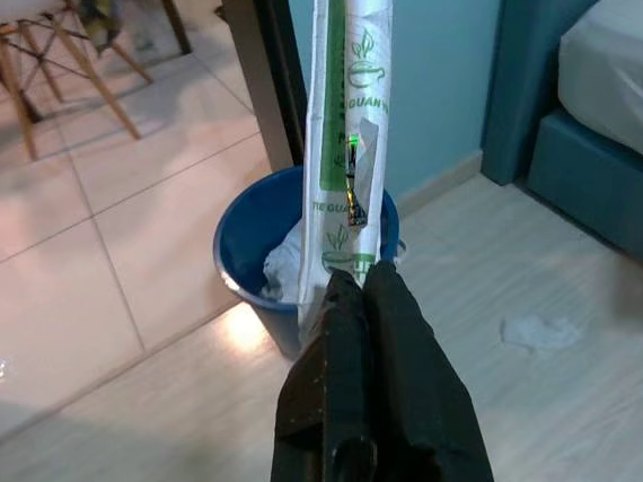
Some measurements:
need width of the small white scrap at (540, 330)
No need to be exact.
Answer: Around 6 cm
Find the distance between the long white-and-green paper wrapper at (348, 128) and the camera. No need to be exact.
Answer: Around 12 cm
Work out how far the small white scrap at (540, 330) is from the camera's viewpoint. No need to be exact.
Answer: Around 83 cm
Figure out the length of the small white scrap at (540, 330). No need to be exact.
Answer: Around 14 cm
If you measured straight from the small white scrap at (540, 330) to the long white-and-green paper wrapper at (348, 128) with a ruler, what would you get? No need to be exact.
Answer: Around 84 cm
